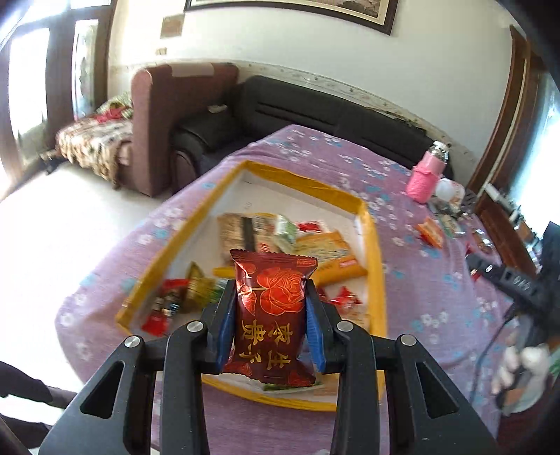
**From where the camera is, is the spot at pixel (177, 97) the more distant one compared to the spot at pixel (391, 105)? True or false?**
false

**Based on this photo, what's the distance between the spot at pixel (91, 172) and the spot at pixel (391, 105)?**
2.70 m

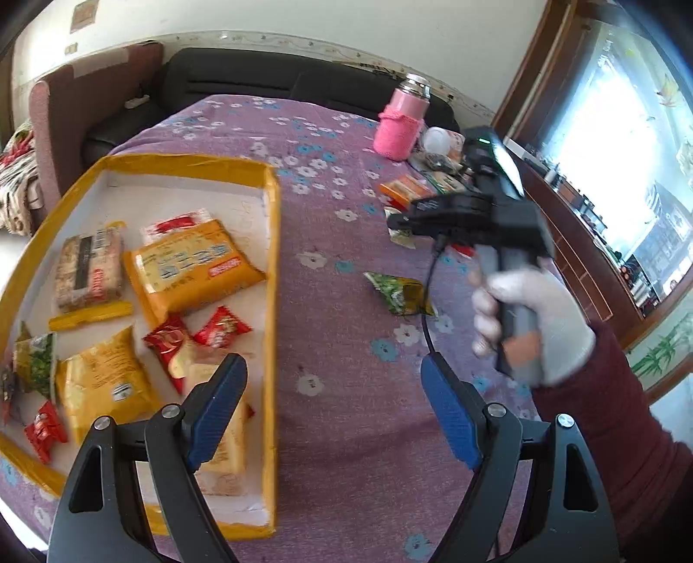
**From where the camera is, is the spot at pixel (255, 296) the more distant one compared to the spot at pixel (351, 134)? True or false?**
false

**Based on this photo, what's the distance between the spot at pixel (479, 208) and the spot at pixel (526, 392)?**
0.21 m

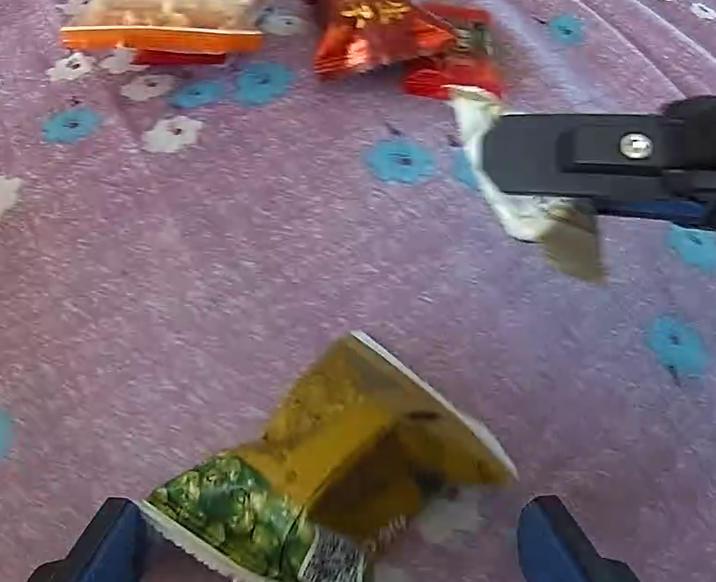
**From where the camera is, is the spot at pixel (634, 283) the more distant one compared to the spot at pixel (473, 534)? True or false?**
true

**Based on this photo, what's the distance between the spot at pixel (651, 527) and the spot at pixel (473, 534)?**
0.05 m

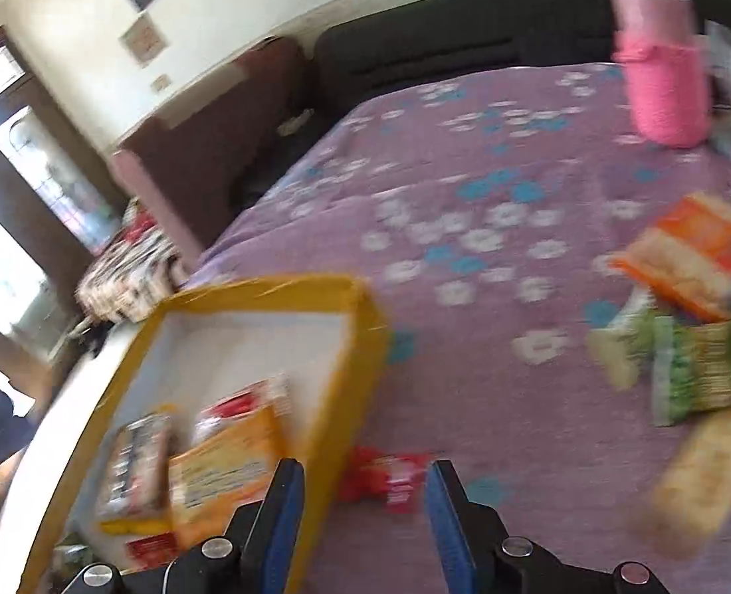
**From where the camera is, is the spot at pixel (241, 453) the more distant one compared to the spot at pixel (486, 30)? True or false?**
false

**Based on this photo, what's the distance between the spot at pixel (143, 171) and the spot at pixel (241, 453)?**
1.22 m

